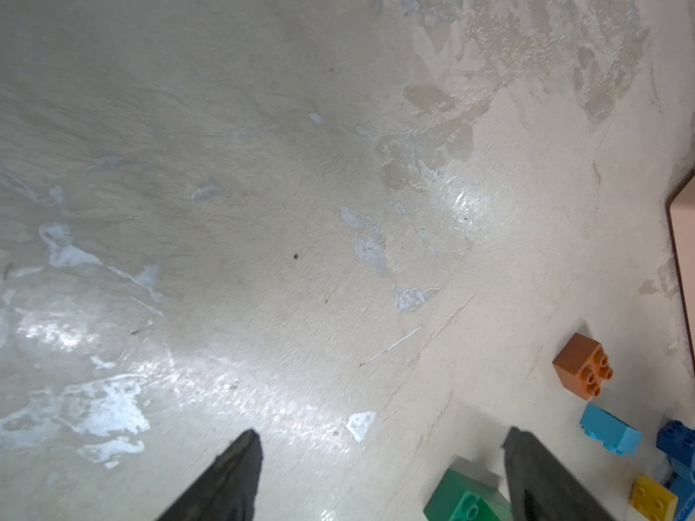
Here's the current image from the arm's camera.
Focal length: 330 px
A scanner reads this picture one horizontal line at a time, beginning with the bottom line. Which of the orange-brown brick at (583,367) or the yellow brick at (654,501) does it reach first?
the yellow brick
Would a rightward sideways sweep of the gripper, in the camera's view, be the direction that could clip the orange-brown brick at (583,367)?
yes
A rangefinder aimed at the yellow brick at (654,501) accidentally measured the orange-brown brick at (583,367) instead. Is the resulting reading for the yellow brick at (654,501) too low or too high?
too low
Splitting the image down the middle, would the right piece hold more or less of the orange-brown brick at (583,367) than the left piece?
more
